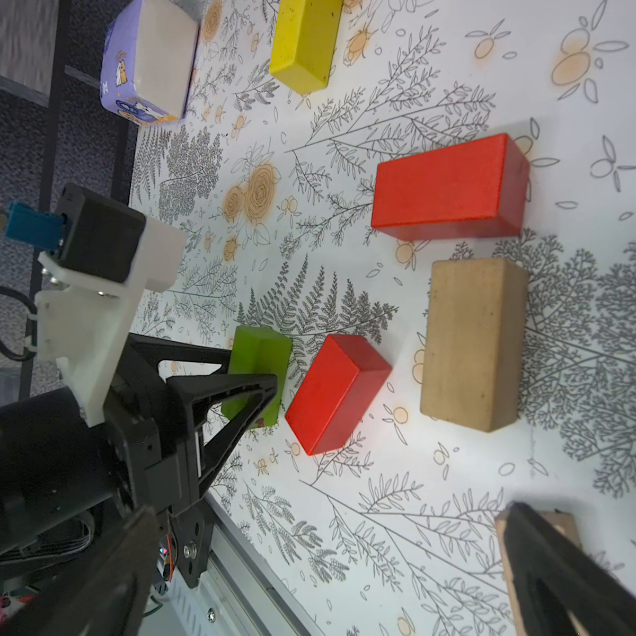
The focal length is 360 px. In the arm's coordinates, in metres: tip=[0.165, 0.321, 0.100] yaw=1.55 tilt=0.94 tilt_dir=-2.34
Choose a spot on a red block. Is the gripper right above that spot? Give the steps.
Red block: pixel (335, 393)
Where the gripper would land: (472, 461)
Gap right in the picture ~ -0.057 m
Gap up in the picture ~ 0.026 m
Picture right, in the arm's axes = (cos(yaw), sin(yaw)) = (cos(1.55), sin(1.55)) = (0.021, 1.000)
Picture up, in the arm's axes = (-sin(yaw), cos(yaw)) = (-1.000, 0.021)
Move = gap right * picture right + gap up * picture up = -0.057 * (0.021, 1.000) + 0.026 * (-1.000, 0.021) = (-0.027, -0.056) m
Target = tip + move = (0.165, 0.321) + (-0.027, -0.056) = (0.138, 0.265) m
Distance to move = sqrt((-0.027)**2 + (-0.056)**2) = 0.062 m
Lined up (within 0.02 m)? 0.062 >= 0.02, so no
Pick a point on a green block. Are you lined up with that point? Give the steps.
Green block: pixel (265, 348)
Where the gripper would land: (472, 461)
Gap right in the picture ~ -0.124 m
Gap up in the picture ~ 0.048 m
Picture right, in the arm's axes = (cos(yaw), sin(yaw)) = (cos(1.55), sin(1.55)) = (0.021, 1.000)
Picture up, in the arm's axes = (-sin(yaw), cos(yaw)) = (-1.000, 0.021)
Move = gap right * picture right + gap up * picture up = -0.124 * (0.021, 1.000) + 0.048 * (-1.000, 0.021) = (-0.051, -0.123) m
Target = tip + move = (0.165, 0.321) + (-0.051, -0.123) = (0.114, 0.198) m
Distance to move = sqrt((-0.051)**2 + (-0.123)**2) = 0.133 m
Lined up (within 0.02 m)? 0.133 >= 0.02, so no
